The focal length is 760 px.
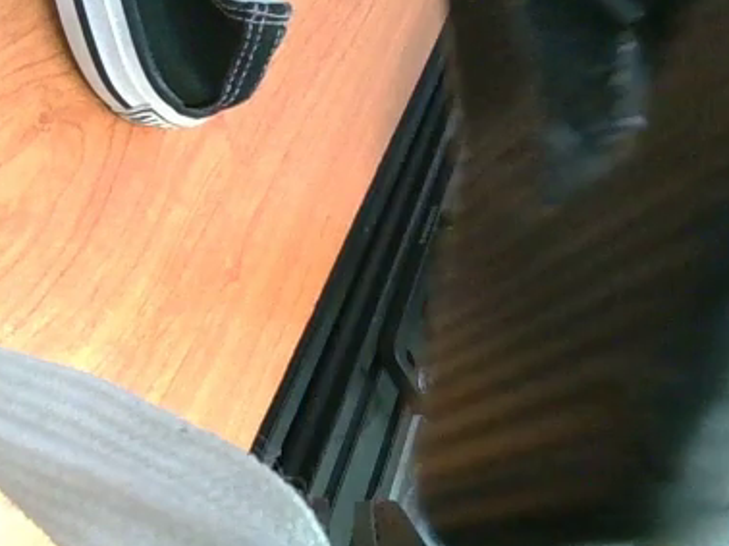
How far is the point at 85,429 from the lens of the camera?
81mm

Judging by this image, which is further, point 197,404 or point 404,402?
point 404,402

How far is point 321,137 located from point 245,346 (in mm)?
120

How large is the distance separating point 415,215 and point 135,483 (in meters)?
0.371

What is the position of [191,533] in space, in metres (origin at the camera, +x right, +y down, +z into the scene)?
(-0.016, 0.024, 0.070)

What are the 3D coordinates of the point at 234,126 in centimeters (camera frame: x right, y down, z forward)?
(-5.4, -6.1, 31.0)

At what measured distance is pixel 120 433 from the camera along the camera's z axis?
80 mm

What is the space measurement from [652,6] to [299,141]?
290 mm

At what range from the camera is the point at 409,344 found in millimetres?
394

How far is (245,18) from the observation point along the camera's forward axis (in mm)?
226

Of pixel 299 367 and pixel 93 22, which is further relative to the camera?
pixel 299 367

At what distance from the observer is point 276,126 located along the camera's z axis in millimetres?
337

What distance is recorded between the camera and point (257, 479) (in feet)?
0.258

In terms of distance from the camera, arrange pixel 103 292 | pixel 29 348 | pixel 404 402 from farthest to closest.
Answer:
pixel 404 402, pixel 103 292, pixel 29 348

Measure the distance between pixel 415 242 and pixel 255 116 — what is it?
139 mm

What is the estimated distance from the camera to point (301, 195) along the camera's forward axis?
34.6 centimetres

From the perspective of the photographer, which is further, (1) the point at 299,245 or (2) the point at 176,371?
(1) the point at 299,245

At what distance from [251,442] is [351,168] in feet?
0.520

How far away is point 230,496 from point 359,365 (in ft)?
0.952

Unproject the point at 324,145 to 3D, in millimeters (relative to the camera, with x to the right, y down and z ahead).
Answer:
(-20, -62, 369)

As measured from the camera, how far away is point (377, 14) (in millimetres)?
439

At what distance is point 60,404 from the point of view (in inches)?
3.28

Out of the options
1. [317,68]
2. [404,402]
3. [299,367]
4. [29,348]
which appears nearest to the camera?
[29,348]
